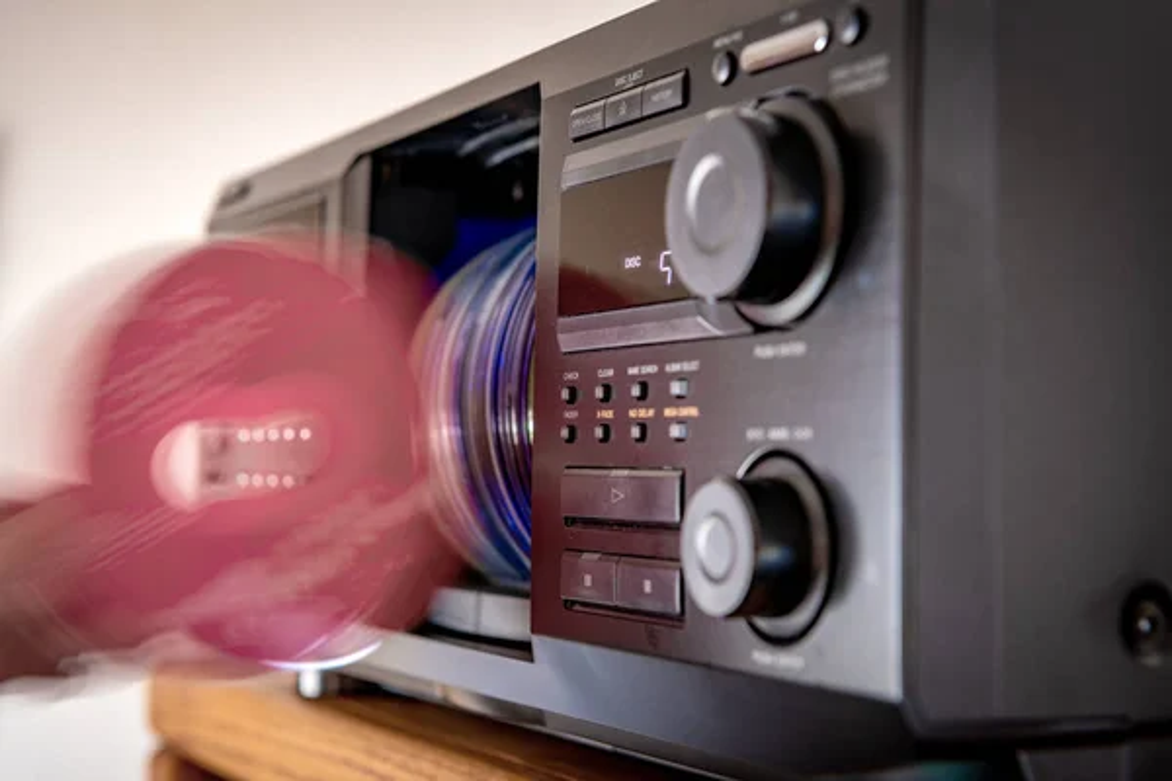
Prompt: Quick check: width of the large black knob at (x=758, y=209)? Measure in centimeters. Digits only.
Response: 4.8

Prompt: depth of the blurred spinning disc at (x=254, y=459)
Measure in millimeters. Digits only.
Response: 631

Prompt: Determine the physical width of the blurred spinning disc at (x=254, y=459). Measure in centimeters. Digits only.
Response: 10.9

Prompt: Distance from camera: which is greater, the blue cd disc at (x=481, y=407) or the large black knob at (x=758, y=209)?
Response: blue cd disc

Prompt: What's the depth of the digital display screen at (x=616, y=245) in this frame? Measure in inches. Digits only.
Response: 19.2

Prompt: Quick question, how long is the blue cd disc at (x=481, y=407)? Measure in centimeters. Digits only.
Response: 10.1

